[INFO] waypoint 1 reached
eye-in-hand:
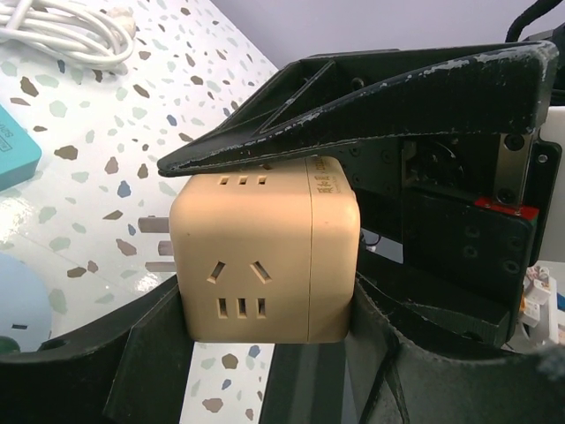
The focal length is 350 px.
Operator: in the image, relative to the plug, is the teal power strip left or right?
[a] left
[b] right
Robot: a
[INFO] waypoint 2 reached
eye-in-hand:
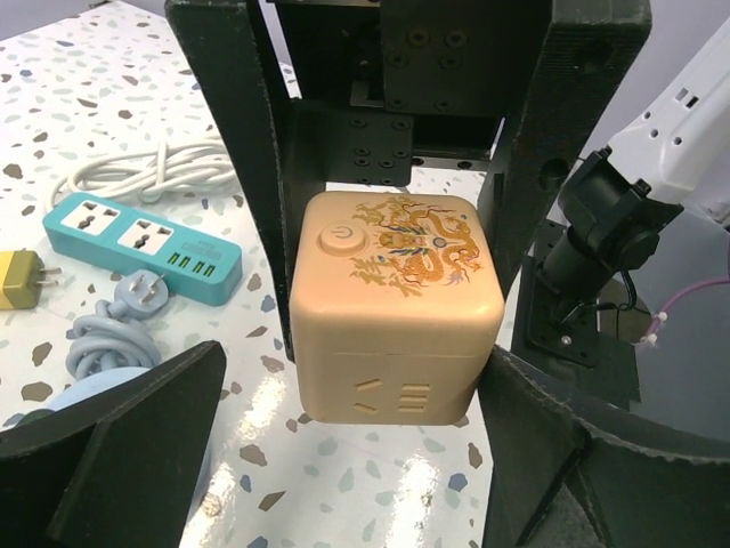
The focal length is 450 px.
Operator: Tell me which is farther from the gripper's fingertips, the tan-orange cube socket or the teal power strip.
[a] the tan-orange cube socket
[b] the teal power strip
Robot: b
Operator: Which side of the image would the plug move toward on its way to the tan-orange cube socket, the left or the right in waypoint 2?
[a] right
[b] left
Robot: a
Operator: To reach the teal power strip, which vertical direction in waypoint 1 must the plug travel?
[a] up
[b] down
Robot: a
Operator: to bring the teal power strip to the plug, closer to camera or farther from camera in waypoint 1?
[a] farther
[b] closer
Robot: b
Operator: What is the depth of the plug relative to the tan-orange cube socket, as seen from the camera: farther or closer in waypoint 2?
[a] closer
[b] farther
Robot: b
